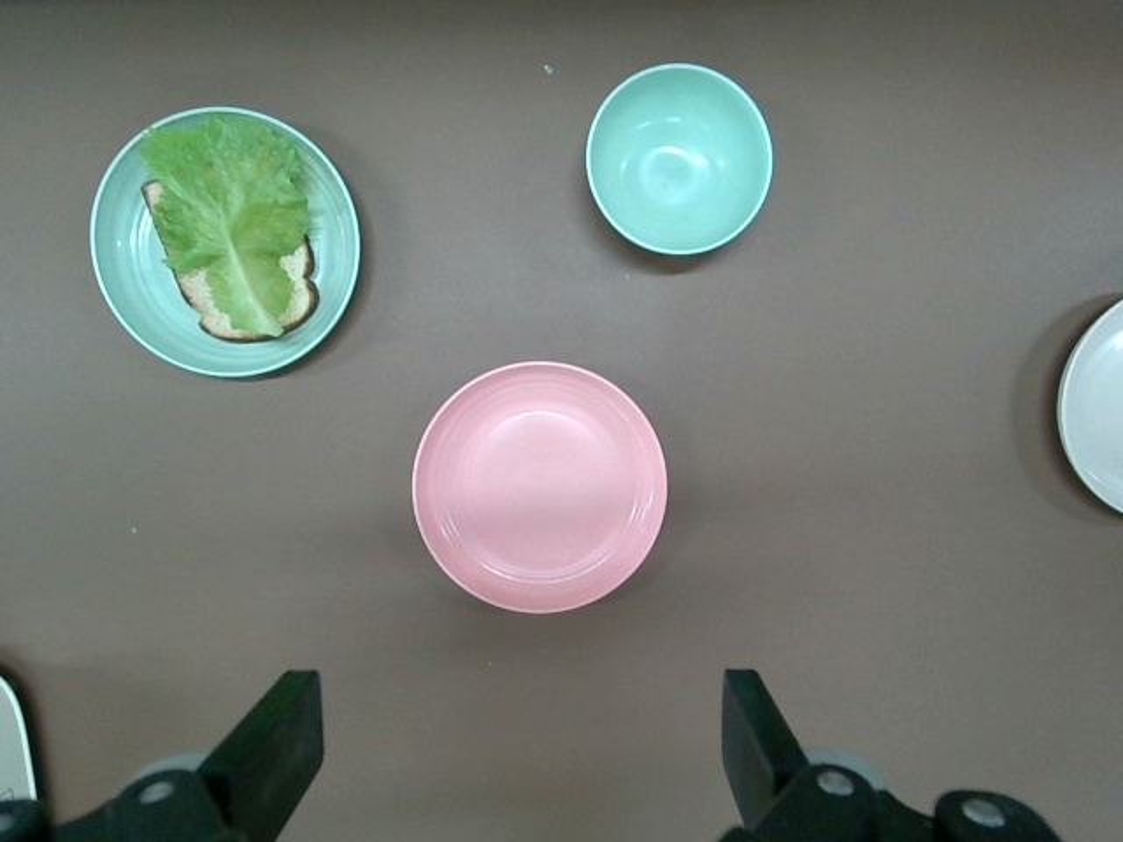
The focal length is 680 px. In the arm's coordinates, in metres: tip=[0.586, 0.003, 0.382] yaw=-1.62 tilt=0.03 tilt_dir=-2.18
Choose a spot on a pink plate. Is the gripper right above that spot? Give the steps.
Pink plate: pixel (539, 472)
Spot straight below the gripper: (542, 456)
Offset right in the picture ≈ -0.003 m
Offset up in the picture ≈ -0.013 m
Picture right, in the arm's axes = (cos(yaw), sin(yaw)) = (cos(-1.62), sin(-1.62)) = (-0.049, -0.999)
Picture up, in the arm's axes = (-sin(yaw), cos(yaw)) = (0.999, -0.049)
Move = offset right × picture right + offset up × picture up = -0.003 × (-0.049, -0.999) + (-0.013) × (0.999, -0.049) = (-0.013, 0.004) m
Goal = tip + move = (0.586, 0.003) + (-0.013, 0.004) = (0.573, 0.007) m
Distance to move = √((-0.013)² + 0.004²) = 0.014 m
Lined up (within 0.02 m)? 0.014 < 0.02, so yes
